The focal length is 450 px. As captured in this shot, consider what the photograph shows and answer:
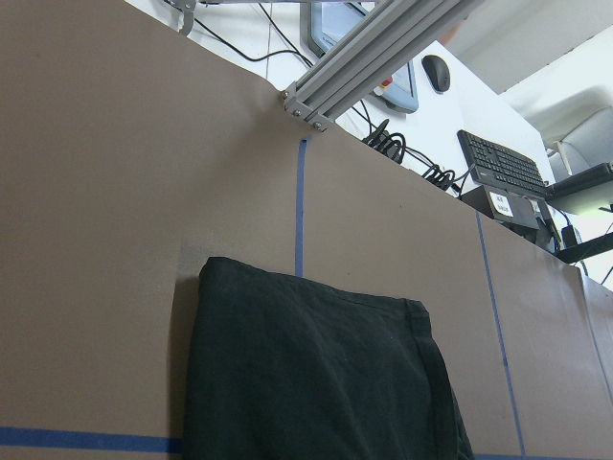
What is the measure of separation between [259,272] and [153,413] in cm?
14.1

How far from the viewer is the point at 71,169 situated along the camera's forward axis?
351 millimetres

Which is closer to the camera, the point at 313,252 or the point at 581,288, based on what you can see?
the point at 313,252

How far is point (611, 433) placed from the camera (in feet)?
2.674

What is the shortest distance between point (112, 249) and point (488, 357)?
532 millimetres

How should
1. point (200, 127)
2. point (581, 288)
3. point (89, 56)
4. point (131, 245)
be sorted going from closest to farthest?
point (131, 245), point (89, 56), point (200, 127), point (581, 288)

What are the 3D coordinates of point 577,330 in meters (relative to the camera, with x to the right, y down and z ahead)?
(0.544, 0.196, 0.895)

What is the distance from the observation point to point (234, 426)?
1.111ft

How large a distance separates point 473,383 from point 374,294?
20.1cm

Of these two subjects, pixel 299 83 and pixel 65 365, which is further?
pixel 299 83

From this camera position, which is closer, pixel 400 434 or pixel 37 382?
pixel 37 382

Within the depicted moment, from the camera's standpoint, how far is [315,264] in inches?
19.18

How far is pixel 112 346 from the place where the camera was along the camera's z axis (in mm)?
322

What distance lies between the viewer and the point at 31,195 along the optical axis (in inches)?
12.79

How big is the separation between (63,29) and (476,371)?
0.620m

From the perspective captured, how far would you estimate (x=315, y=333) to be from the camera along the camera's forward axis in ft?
1.365

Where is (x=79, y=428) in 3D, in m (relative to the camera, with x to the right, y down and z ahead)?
(-0.148, 0.128, 0.290)

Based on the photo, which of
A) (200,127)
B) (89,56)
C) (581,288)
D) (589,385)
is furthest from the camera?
(581,288)

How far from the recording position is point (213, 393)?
13.28 inches

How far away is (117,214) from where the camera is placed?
14.26 inches

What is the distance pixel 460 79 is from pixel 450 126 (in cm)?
28.8

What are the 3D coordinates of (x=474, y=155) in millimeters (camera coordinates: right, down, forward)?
(418, -192, 1110)

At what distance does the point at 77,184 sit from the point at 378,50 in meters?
0.317
